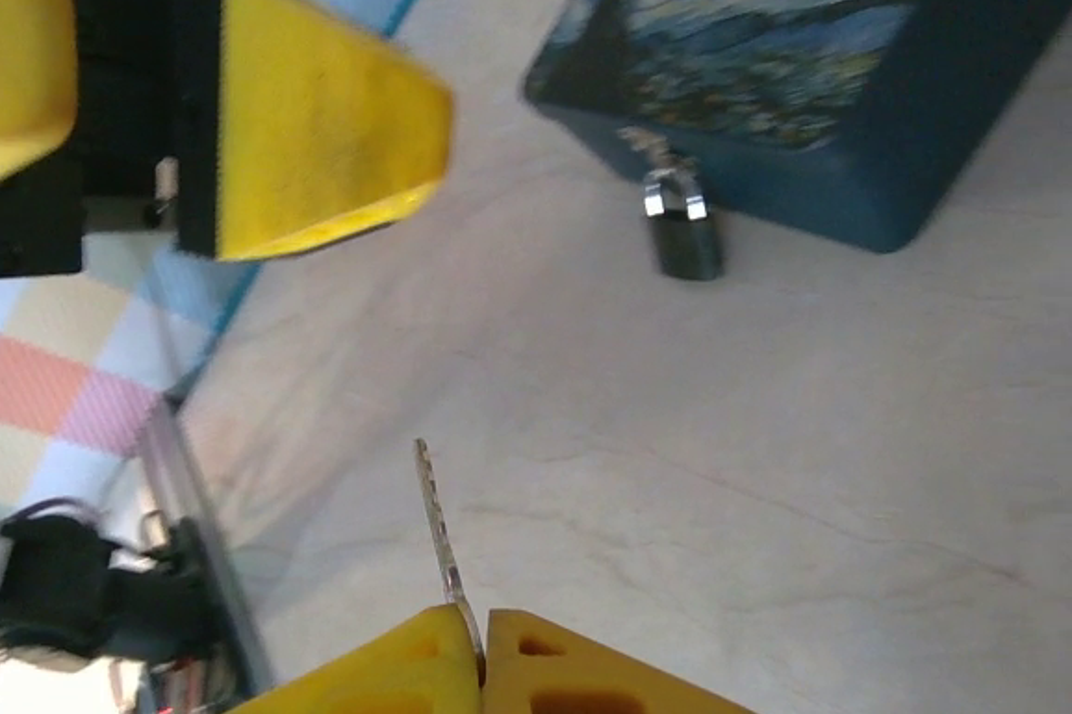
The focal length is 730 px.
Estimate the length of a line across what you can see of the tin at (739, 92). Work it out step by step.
Real span ≈ 18.7 cm
Opposite edges: (523, 92), (1015, 92)
Span in the image = 1015 - 523 = 492 px
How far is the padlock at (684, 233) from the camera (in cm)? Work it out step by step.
Real span ≈ 5.1 cm
Opposite edges: (666, 165), (697, 281)
Span in the image = √((697 - 666)² + (281 - 165)²) = 120 px
Depth = focal length × real span / span in the image = 730 × 5.1 / 120 = 31.0 cm
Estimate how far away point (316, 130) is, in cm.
13.6
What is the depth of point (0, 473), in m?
0.75
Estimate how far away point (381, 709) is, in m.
0.07
